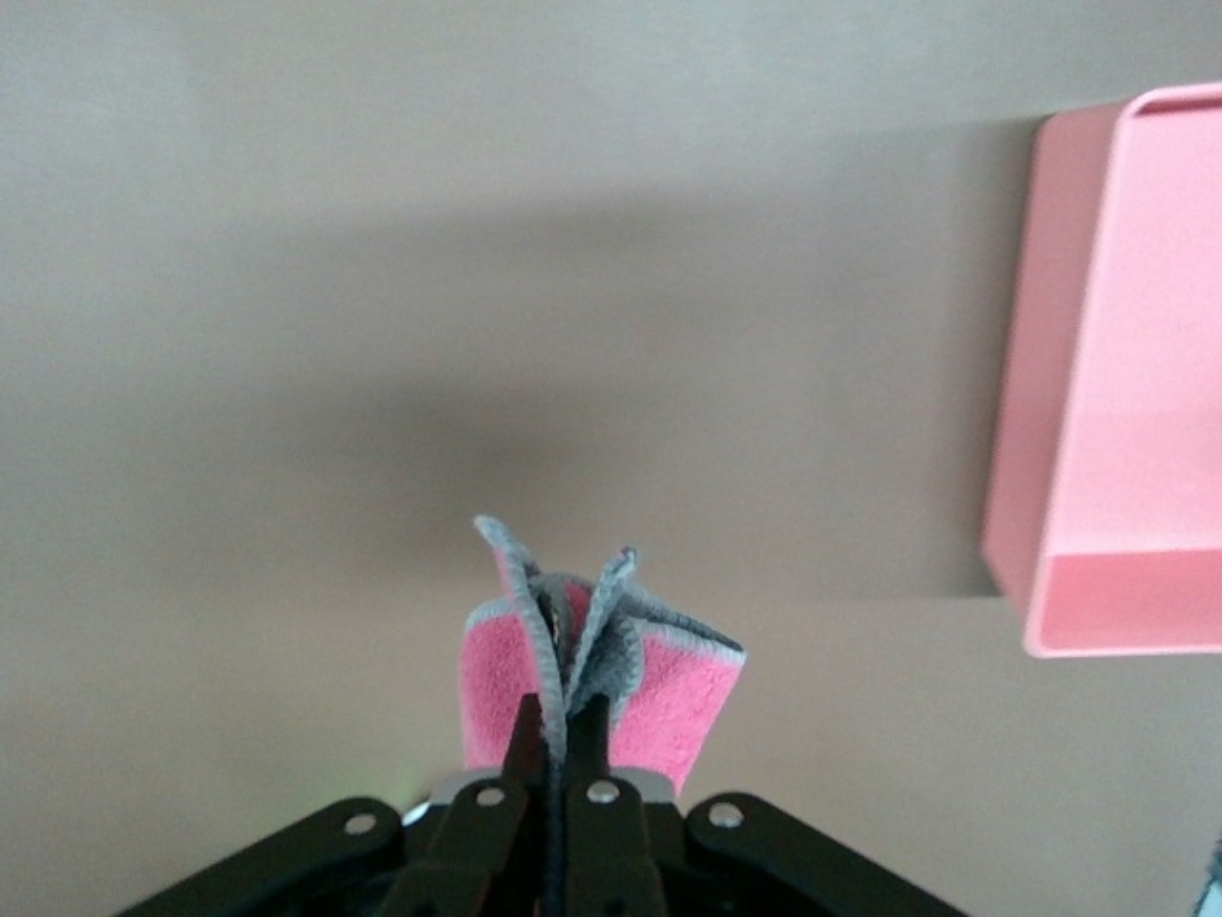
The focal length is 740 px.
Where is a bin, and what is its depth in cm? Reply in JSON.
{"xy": [1127, 461], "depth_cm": 50.4}
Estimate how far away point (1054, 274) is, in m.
0.412
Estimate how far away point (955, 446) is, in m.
0.512
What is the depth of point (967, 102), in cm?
42.4
